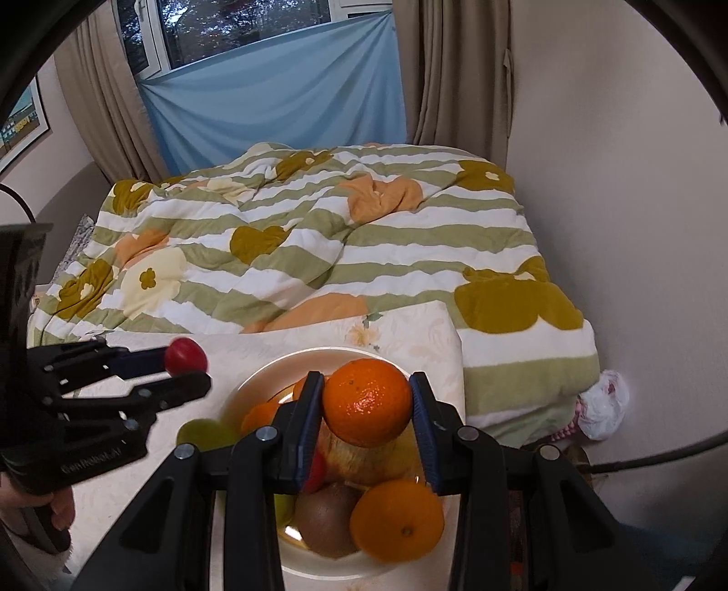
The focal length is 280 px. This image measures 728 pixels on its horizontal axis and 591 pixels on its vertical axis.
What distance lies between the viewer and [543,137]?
63.8 cm

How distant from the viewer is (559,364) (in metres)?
0.335

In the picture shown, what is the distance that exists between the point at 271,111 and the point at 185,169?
0.630 m

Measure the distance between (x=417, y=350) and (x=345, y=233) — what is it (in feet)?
1.556

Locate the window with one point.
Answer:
(227,27)

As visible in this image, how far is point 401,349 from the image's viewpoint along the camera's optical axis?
0.879ft

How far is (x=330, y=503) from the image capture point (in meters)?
0.154

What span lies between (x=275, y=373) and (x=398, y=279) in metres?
0.337

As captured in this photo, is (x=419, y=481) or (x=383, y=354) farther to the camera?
(x=383, y=354)

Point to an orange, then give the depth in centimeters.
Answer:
(367,402), 9.6 centimeters

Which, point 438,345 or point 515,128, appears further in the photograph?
point 515,128

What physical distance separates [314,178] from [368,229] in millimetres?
328

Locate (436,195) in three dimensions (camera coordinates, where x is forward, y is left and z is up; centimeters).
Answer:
(72.0, -20.1, 32.5)

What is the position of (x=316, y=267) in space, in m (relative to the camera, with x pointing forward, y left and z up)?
(0.574, 0.101, 0.092)

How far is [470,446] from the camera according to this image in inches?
2.66

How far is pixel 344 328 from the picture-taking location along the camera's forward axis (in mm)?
301

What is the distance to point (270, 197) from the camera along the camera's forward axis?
839 millimetres

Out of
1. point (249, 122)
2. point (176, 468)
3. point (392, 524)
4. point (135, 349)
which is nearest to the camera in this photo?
point (176, 468)

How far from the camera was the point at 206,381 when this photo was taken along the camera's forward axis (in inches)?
5.86

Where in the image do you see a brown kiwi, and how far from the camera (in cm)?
(326, 518), 14.7 cm
